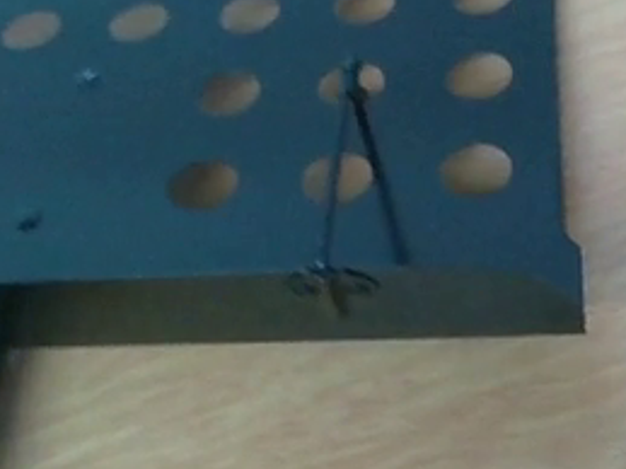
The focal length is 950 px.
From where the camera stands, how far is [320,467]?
0.912 ft

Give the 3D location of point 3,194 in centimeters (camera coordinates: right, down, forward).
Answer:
(-9.8, -1.2, 32.6)

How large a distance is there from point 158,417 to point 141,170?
79 millimetres

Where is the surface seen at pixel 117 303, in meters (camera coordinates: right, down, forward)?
(-0.059, 0.022, 0.305)

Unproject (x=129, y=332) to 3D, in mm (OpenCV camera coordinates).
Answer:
(-59, 33, 325)

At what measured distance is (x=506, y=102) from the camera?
0.30 meters

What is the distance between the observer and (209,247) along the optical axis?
28.7 cm

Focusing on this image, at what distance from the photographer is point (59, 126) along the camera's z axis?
1.121 ft

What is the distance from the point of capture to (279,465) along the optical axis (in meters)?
0.28

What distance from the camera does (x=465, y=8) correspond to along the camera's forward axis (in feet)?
1.11

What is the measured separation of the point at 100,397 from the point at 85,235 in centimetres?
5.9

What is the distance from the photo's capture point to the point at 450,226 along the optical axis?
0.27 m

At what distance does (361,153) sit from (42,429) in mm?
142

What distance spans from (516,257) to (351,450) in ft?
0.24

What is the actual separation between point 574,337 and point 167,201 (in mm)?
131

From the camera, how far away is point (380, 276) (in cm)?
26.7

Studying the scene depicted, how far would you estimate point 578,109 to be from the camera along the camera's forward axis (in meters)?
0.31
